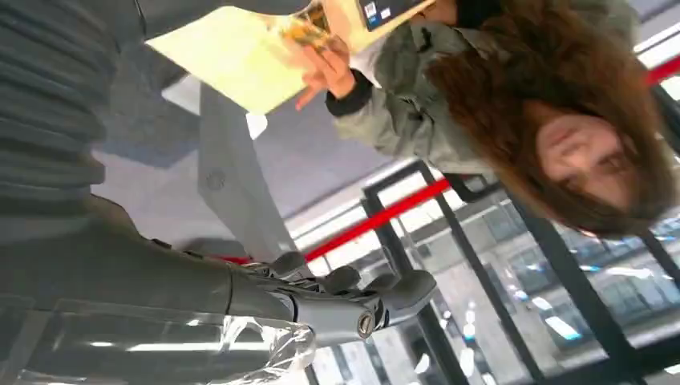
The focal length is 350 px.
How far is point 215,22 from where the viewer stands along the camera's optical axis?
480 millimetres

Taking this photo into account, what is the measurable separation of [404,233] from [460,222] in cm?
55.7

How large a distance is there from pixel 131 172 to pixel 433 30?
1799mm

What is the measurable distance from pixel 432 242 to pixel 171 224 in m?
2.33

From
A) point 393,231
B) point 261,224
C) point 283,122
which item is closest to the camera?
point 261,224

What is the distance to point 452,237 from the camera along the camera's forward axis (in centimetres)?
330.9

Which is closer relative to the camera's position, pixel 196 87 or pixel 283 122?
pixel 196 87

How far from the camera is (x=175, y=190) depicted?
224.0 cm

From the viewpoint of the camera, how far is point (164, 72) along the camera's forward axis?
1.40 metres

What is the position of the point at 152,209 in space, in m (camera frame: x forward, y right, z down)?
(2.339, -1.272, 0.099)

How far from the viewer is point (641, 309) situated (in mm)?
2539

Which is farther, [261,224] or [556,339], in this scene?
[556,339]

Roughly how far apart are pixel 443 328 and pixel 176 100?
2.85m

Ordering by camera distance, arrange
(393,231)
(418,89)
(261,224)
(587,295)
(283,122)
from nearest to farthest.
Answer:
1. (418,89)
2. (261,224)
3. (283,122)
4. (587,295)
5. (393,231)

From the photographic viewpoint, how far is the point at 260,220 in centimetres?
127.2

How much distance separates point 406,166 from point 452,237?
82.2 cm

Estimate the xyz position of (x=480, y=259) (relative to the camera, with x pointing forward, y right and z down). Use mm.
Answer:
(3164, 1282, 589)

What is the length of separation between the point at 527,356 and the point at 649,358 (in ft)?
2.56

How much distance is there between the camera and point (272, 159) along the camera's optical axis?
2420 millimetres

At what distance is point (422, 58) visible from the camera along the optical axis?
788 millimetres

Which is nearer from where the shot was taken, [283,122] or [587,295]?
[283,122]

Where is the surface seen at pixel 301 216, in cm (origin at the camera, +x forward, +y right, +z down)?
(357.9, -39.7, 22.5)

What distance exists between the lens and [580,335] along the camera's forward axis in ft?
8.85
